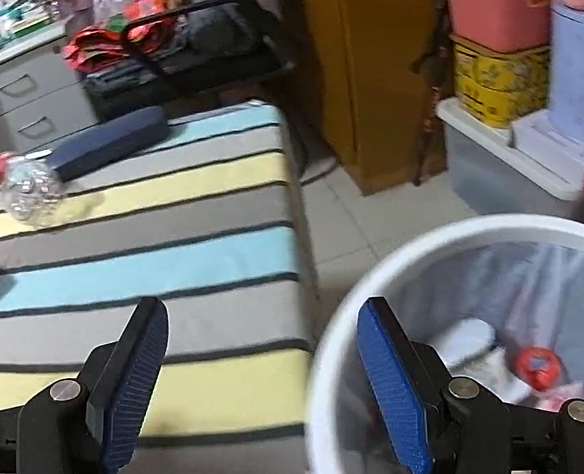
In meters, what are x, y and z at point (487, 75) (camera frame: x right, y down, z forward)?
(0.411, -0.322, 0.759)

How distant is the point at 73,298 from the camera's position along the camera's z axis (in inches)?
10.86

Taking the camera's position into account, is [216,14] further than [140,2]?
No

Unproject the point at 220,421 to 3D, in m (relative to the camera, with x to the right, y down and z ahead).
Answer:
(-0.035, 0.095, 0.199)

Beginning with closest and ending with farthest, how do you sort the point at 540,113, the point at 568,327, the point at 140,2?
the point at 568,327 < the point at 540,113 < the point at 140,2

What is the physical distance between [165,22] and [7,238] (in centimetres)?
65.3

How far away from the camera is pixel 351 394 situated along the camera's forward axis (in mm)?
209

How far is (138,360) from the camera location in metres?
0.09

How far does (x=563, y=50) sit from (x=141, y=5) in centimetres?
104.1

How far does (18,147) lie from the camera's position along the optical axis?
3.272 feet

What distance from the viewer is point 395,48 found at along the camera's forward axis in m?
0.84

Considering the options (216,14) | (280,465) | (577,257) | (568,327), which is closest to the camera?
(280,465)

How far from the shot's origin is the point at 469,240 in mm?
253

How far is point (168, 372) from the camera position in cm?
22.4

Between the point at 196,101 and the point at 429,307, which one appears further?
the point at 196,101

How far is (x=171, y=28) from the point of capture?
32.26 inches

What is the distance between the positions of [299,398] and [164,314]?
0.375 feet

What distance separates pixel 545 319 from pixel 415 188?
84.6 centimetres

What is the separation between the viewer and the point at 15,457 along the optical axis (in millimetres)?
60

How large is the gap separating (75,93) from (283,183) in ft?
3.04

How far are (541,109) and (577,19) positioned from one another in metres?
0.28

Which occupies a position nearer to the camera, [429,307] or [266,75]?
[429,307]

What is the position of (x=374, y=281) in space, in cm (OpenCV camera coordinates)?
(4.7, 2.6, 23.5)
